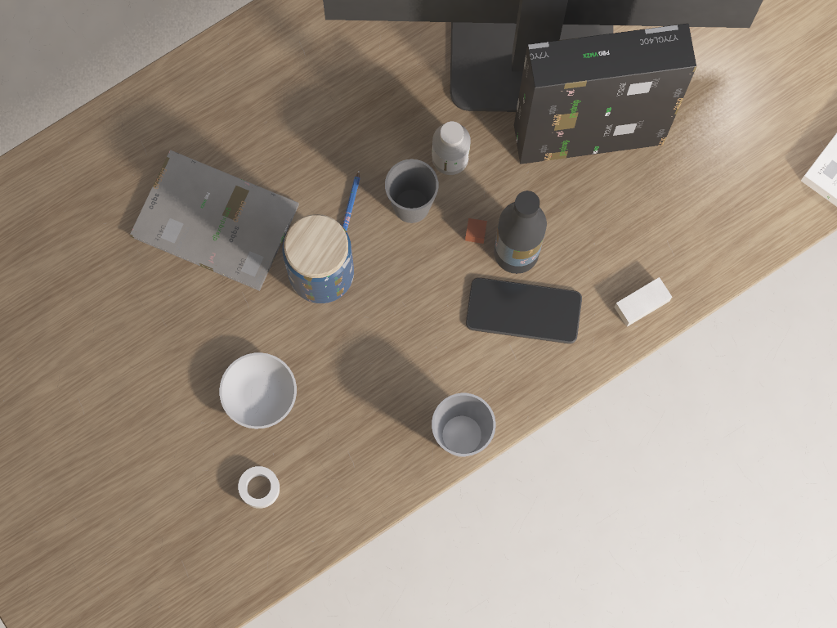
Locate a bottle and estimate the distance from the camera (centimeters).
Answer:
(450, 148), 237.1 centimeters

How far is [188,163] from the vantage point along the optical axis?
2.446m

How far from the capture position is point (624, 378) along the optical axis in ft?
10.292

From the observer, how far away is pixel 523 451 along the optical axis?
3.108 metres

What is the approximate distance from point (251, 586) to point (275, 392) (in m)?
0.251

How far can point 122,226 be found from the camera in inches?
95.96

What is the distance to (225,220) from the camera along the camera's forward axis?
2.429 meters

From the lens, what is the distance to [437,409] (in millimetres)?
2296

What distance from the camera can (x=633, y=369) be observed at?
10.304 ft

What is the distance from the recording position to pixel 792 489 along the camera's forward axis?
3.096 metres

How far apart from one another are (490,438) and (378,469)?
168mm

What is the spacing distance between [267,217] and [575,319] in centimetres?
42.6

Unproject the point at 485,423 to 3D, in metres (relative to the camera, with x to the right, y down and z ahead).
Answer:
(0.085, 0.139, 2.340)

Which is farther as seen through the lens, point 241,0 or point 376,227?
point 241,0

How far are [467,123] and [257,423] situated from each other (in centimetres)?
49.3

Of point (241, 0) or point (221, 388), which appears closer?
point (221, 388)

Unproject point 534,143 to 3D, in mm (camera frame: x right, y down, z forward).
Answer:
(149, -220, 2377)
